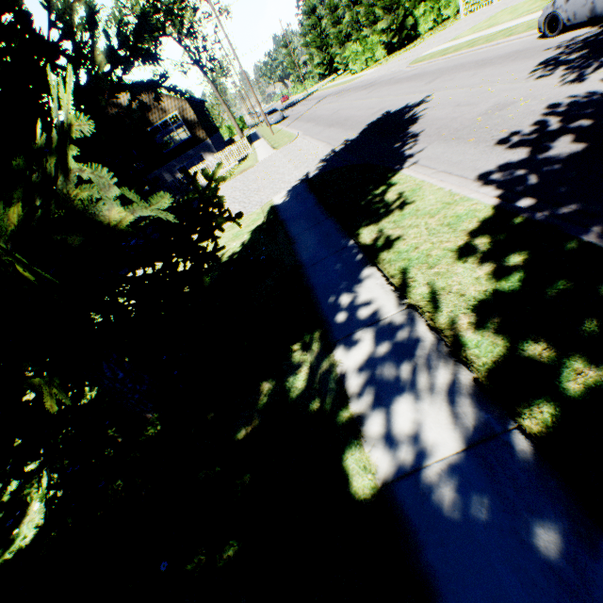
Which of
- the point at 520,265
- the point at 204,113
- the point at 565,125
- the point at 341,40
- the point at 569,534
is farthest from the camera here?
the point at 341,40

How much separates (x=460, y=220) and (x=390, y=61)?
36.3 metres

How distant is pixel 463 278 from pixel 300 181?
8681 mm

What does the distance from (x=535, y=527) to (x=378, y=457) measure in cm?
109

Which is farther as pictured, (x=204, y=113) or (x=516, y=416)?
(x=204, y=113)

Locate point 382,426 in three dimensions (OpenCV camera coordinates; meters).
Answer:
(0.75, 1.17, 2.82)

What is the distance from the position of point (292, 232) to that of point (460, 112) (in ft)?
20.8

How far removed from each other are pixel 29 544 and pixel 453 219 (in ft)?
24.2

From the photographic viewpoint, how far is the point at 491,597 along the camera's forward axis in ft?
5.78

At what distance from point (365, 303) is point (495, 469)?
2.42 meters

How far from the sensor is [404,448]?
2.59 m

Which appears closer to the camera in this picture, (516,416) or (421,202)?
(516,416)

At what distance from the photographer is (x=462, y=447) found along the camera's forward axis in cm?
240

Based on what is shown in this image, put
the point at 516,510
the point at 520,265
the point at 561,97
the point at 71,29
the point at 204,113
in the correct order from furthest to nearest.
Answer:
the point at 204,113, the point at 561,97, the point at 520,265, the point at 71,29, the point at 516,510

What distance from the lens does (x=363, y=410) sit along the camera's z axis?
3.03 m

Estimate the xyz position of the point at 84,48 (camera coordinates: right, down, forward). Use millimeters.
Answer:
(-1678, -1955, 2330)

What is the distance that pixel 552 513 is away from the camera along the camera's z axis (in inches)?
75.0

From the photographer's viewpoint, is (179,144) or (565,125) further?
(179,144)

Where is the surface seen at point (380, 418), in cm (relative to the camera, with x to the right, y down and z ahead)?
(75, 112, 288)

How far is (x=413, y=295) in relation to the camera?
392cm

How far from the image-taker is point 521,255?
3.59m

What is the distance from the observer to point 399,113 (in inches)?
478

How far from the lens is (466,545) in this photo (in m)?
1.97
